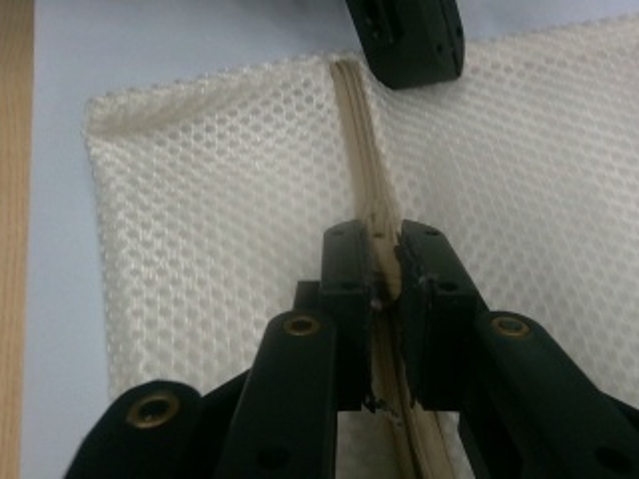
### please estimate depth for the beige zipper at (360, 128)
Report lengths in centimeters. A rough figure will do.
Looks like 13 centimeters.

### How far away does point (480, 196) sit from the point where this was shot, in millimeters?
124 millimeters.

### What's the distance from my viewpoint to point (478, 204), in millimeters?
Roughly 123 millimeters from the viewpoint.

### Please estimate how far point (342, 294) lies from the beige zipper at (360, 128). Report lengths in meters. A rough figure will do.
The distance is about 0.07 meters.

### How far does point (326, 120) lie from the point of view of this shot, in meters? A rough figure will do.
Looks like 0.13 meters.

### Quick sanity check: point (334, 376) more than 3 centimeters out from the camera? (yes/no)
Yes.

